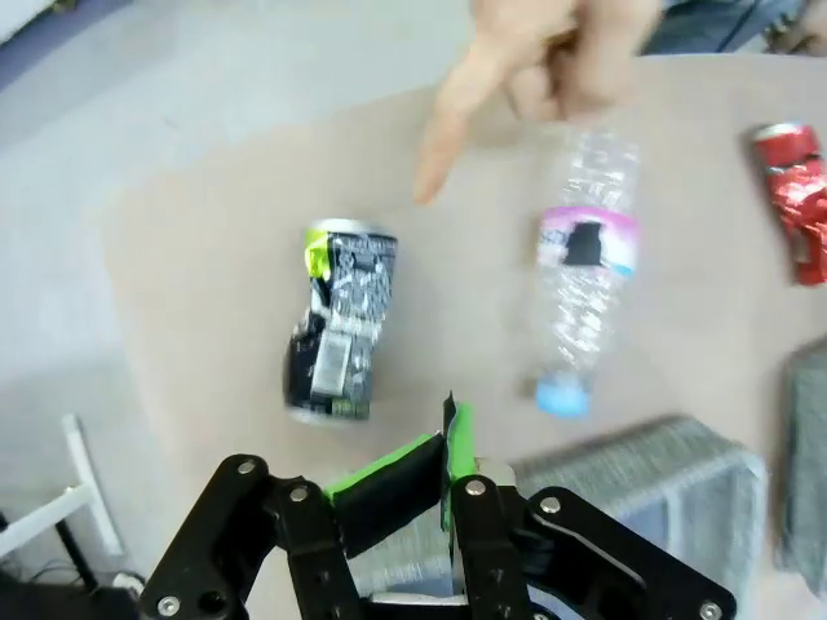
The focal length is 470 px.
need width of the can near (349, 252)
Give it in centimeters. Digits only.
Answer: 4
How long is the can near (349, 252) from one end to the other (centimeters)? Digits only.
Answer: 11
Tell me the distance from the viewpoint to the bottle. Give it in centimeters. Digits only.
Answer: 24
